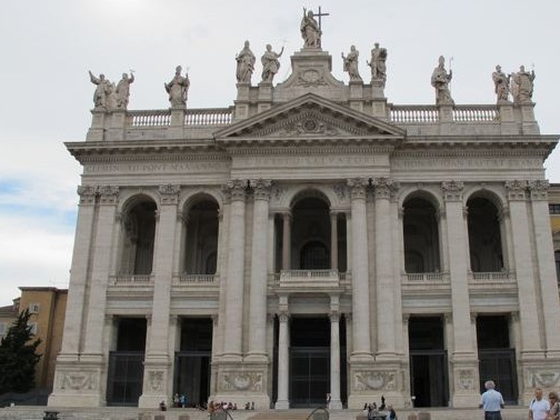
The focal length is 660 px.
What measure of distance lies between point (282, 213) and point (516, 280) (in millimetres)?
13165

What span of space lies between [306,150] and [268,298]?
847cm

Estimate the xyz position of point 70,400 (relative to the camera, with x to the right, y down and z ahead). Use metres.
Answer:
(-10.87, 9.91, 34.93)

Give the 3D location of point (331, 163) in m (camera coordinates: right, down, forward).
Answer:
(2.89, -2.58, 36.81)

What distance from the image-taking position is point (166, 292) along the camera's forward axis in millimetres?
36342

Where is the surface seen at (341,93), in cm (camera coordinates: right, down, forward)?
(364, -686, 3883)

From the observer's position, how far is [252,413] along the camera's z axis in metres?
30.8

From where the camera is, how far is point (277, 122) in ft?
122

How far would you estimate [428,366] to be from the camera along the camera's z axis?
122ft

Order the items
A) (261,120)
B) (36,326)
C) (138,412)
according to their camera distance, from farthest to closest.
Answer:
1. (36,326)
2. (261,120)
3. (138,412)

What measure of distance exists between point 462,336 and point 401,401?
4.76 m

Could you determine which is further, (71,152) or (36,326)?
(36,326)

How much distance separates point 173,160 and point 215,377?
41.1 ft

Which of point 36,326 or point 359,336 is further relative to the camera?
point 36,326

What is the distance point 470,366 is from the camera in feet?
110

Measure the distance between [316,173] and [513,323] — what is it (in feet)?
43.9

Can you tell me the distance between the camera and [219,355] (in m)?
34.8

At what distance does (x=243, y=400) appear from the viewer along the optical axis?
3330 centimetres

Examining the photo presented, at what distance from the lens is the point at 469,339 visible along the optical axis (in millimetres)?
34029

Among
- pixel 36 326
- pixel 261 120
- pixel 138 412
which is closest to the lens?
pixel 138 412

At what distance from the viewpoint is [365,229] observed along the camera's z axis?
35.6 m

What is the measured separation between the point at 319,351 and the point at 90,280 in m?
13.3

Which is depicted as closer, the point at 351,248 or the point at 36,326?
the point at 351,248
